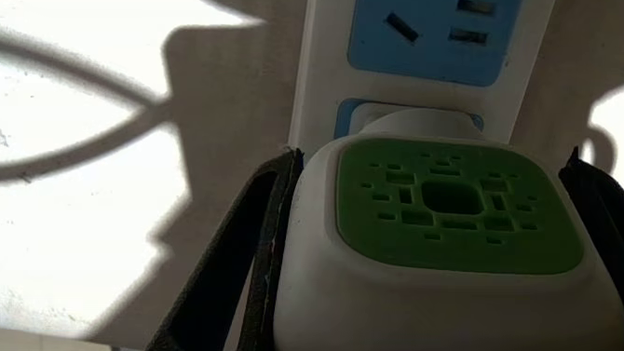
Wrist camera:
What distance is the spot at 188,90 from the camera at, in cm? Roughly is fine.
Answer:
roughly 18 centimetres
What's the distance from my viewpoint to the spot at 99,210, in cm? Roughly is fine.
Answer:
roughly 20 centimetres
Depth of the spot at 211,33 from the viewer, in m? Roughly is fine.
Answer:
roughly 0.17 metres
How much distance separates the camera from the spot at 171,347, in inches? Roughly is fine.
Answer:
roughly 3 inches
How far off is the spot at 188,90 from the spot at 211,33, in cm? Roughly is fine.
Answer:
roughly 2 centimetres
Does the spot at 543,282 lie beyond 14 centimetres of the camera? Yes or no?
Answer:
no
